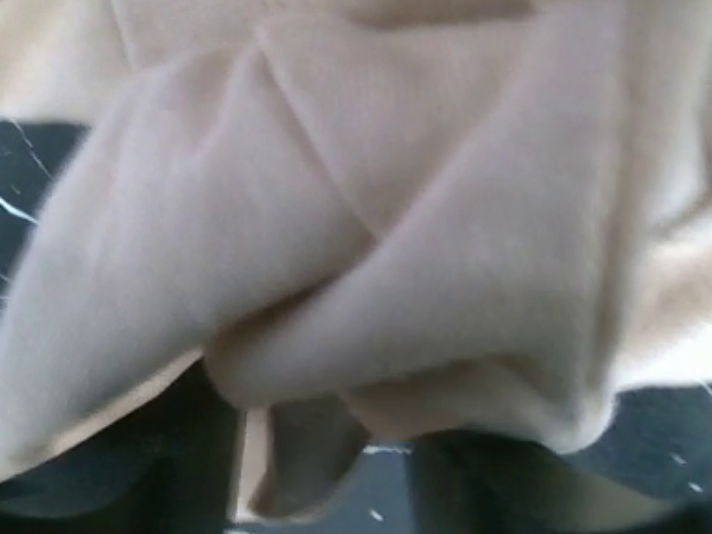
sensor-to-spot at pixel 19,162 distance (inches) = 5.8
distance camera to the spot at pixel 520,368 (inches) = 3.7
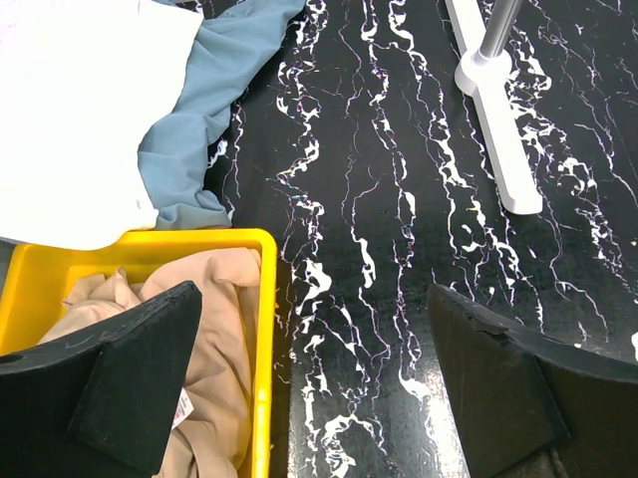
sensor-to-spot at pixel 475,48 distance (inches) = 17.7
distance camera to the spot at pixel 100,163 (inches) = 15.2
